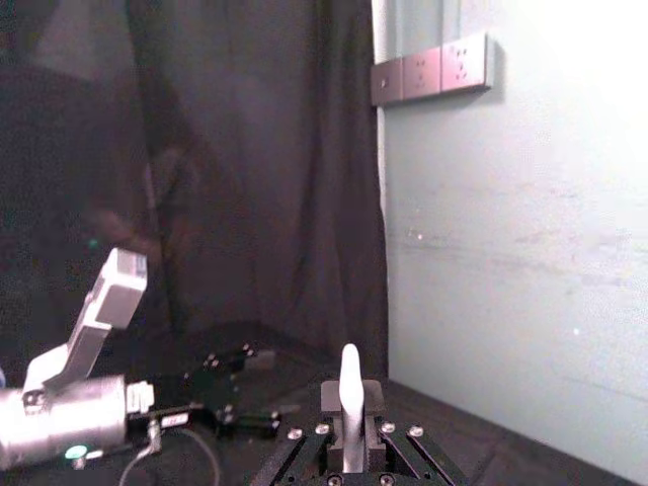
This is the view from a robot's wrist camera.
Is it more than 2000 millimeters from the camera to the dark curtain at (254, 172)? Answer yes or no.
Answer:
no
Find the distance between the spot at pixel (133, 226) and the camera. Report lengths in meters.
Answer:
The camera is 0.739 meters from the spot at pixel (133, 226).
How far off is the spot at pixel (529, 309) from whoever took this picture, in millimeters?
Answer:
The spot at pixel (529, 309) sits about 750 millimeters away.
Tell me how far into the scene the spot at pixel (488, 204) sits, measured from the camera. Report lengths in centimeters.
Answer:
Close to 77.9 centimeters.
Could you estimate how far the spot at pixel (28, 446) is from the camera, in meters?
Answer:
It's roughly 0.297 meters from the lens.
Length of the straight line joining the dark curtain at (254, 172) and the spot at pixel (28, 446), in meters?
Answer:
Straight line: 0.637 meters.
